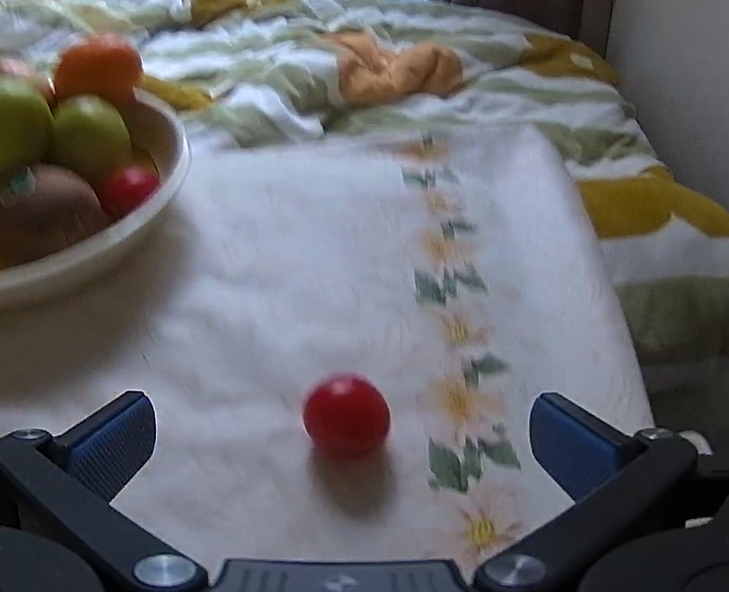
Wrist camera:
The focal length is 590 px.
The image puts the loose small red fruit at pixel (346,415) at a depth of 208 mm.
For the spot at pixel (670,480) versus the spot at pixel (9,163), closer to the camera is the spot at pixel (670,480).
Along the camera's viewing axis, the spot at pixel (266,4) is 1038 mm out.
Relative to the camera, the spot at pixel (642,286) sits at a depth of 467 mm.
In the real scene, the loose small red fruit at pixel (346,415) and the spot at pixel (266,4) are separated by 1039 mm, point to point.
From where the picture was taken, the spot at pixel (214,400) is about 231 mm away.
